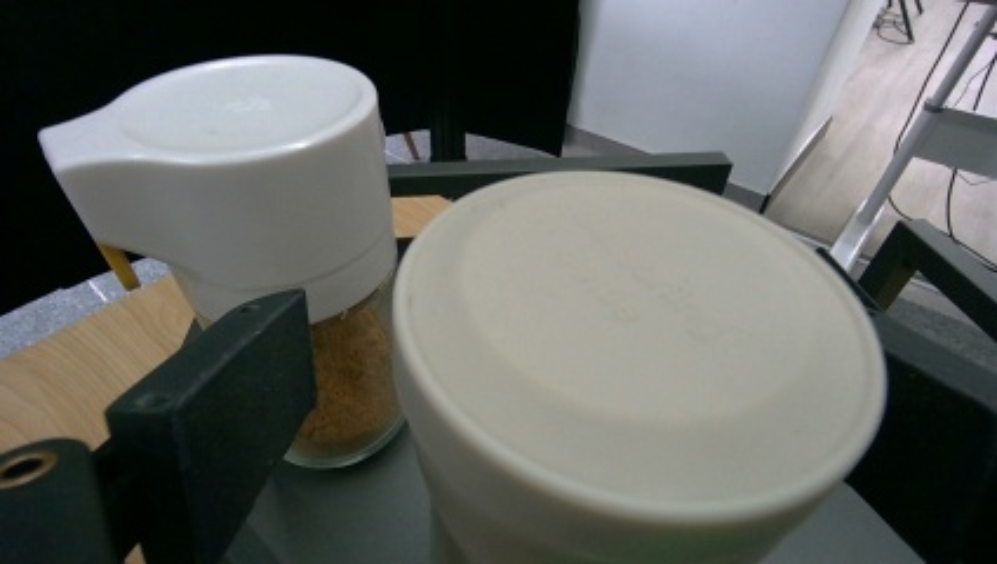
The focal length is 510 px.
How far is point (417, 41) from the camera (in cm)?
126.1
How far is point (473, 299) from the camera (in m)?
0.06
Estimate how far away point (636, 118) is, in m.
1.83
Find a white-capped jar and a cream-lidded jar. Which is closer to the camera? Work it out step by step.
White-capped jar: pixel (252, 200), depth ≈ 10.1 cm
Cream-lidded jar: pixel (636, 353), depth ≈ 5.7 cm
Comparison: 5.7 < 10.1
Closer to the camera: cream-lidded jar
